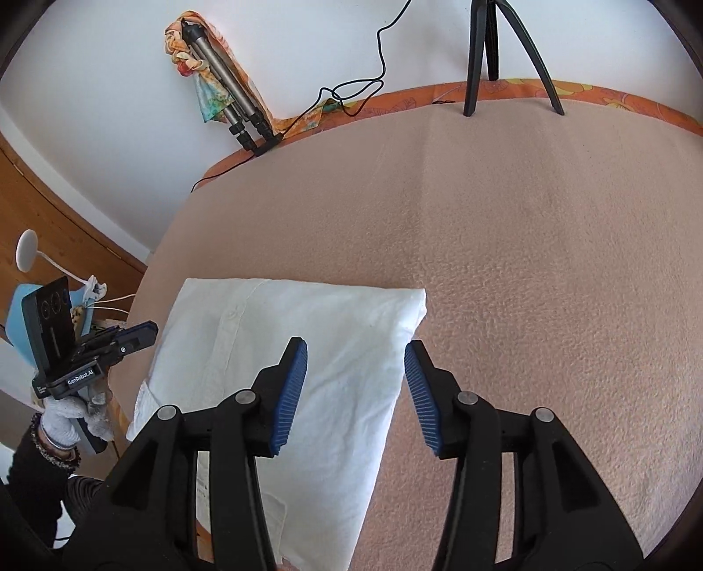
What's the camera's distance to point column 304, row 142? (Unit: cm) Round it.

About 37cm

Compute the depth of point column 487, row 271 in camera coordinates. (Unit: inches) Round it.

About 6in

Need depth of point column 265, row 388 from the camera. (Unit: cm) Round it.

About 8cm

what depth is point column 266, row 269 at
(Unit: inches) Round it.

About 9in

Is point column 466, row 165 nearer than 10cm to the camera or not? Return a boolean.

False

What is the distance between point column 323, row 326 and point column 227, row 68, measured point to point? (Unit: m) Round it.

About 0.47m

